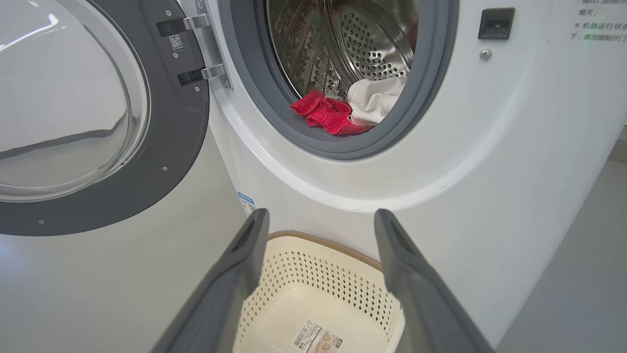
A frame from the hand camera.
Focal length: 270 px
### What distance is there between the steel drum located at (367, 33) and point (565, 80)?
45.8 cm

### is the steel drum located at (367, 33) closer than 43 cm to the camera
no

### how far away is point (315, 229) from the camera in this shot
47.6 cm

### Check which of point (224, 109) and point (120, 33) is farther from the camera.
point (224, 109)

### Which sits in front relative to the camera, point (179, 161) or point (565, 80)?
point (565, 80)

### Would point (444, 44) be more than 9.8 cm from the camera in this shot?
yes

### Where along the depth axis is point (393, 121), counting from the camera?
28.1 cm

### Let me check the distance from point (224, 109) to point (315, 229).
27.0 cm

